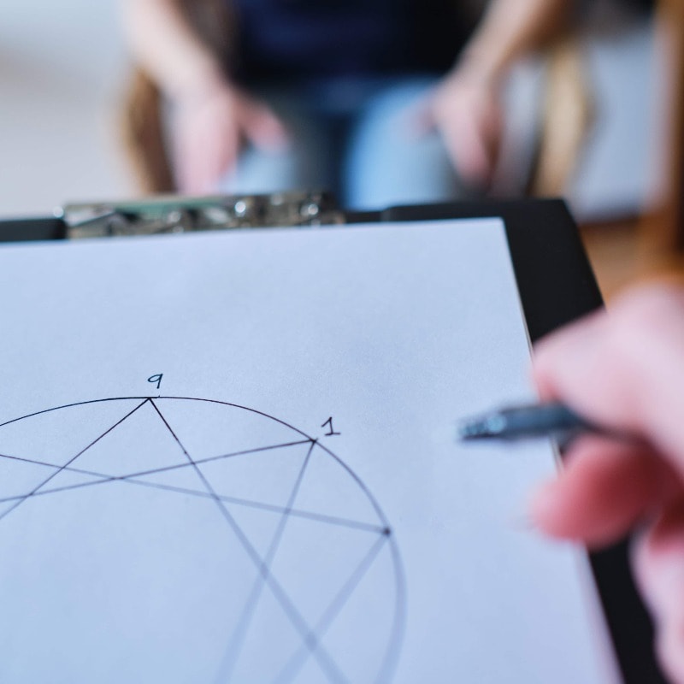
1. What depth does the camera see the metal clipboard clip at (198, 215) at? No need to be exact.
408 mm.
2. Looking at the pen at (527, 423), how wide is it? No need to be exact.
9 mm.
3. What is the true length of the metal clipboard clip at (198, 215), not its size in pixels? No need to be exact.
112 mm.
